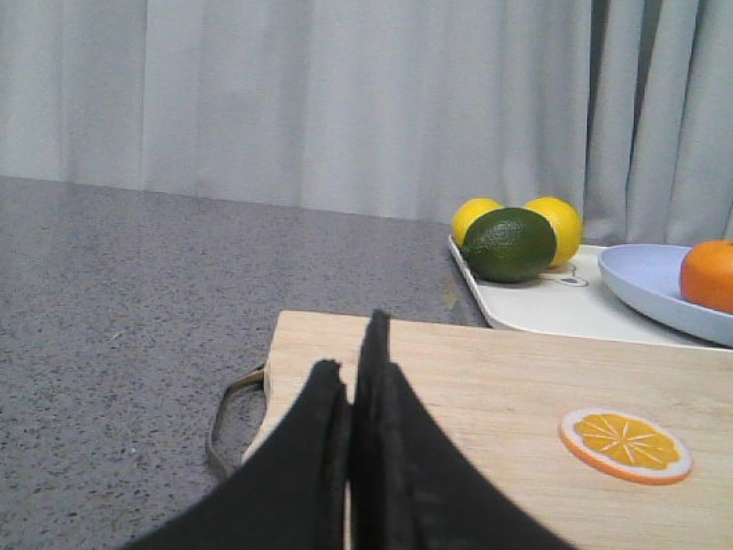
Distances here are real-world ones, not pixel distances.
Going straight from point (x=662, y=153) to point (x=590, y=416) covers 559 mm.
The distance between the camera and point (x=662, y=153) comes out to 784 mm.
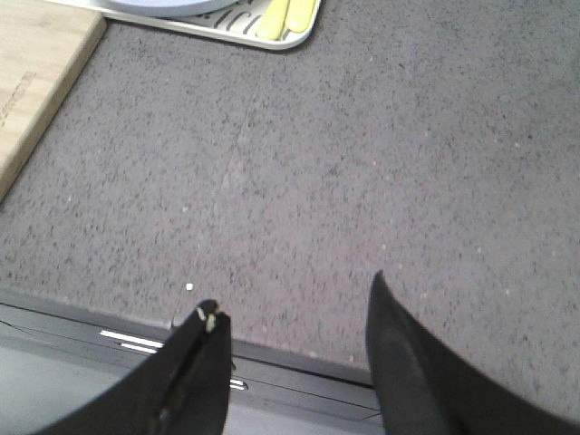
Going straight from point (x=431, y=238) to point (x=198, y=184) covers 180 mm.
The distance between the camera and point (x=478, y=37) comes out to 424 mm.
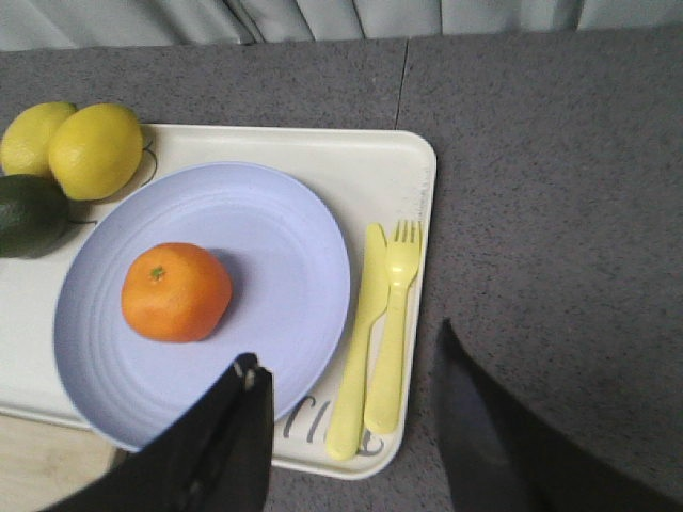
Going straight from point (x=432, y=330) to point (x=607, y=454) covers 124 mm.
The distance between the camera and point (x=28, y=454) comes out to 369 mm.
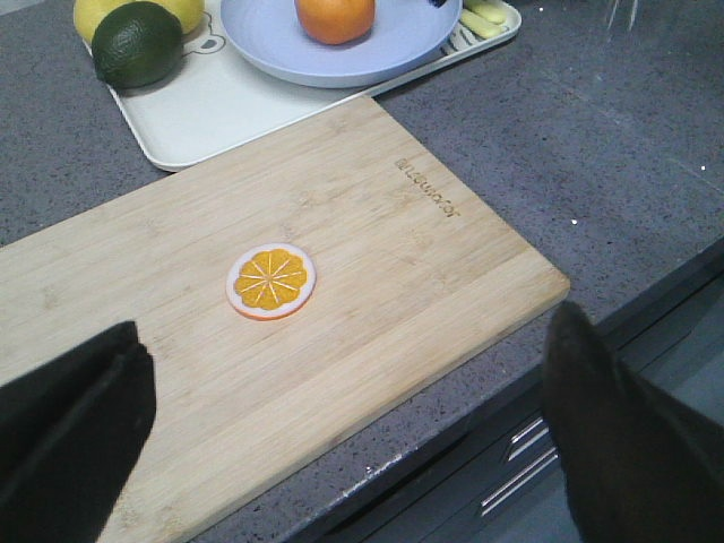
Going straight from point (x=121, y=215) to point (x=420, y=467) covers 265 mm.
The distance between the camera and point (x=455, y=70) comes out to 510 mm.
